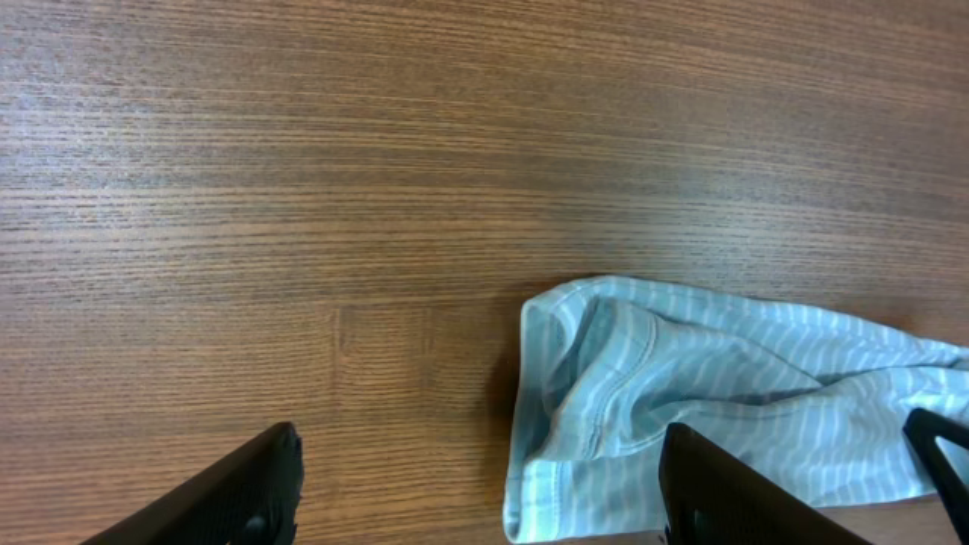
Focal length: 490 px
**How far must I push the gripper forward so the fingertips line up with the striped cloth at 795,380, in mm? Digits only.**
128

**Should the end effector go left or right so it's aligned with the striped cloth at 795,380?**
right

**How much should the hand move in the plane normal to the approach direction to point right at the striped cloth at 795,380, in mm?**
right: 158; down: 85

